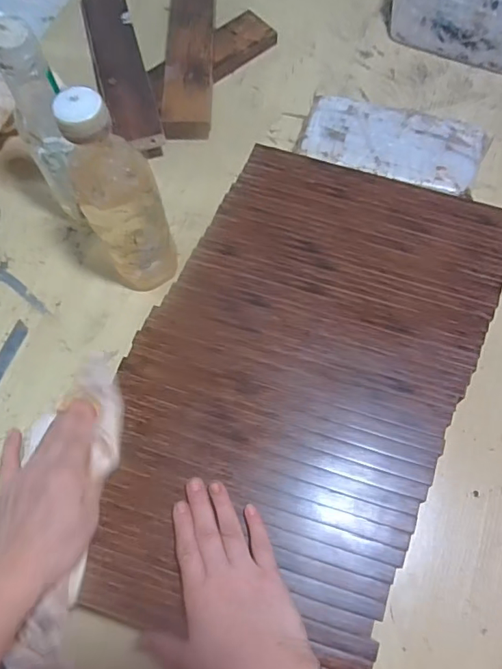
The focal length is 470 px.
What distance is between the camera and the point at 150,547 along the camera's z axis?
1.268ft

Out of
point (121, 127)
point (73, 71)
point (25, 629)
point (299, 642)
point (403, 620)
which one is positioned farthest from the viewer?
point (73, 71)

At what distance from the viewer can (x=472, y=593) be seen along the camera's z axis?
1.347ft

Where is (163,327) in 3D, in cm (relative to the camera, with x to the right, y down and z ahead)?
(-8.6, -0.2, 48.3)

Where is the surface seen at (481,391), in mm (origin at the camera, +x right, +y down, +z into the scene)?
(251, 65, 494)

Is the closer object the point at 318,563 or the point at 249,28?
the point at 318,563

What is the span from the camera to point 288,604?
1.127 ft

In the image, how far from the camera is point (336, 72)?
72.1 centimetres

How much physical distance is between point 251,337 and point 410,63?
0.511m

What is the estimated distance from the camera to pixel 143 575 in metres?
0.378

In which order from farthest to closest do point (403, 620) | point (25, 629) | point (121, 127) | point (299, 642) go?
1. point (121, 127)
2. point (403, 620)
3. point (25, 629)
4. point (299, 642)

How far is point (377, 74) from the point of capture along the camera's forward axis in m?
0.712

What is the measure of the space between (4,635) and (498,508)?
44.4cm

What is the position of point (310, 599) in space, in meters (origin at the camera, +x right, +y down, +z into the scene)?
(0.050, 0.220, 0.359)

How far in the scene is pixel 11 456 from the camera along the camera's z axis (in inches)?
16.13

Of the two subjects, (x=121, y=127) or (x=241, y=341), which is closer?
(x=241, y=341)

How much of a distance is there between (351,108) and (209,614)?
568 mm

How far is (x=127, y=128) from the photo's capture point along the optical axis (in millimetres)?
626

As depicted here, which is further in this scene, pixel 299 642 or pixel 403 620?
pixel 403 620

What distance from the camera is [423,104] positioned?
0.689 metres

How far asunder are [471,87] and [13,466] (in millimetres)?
748

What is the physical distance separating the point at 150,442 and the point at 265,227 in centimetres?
25.6

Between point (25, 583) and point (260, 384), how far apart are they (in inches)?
9.69
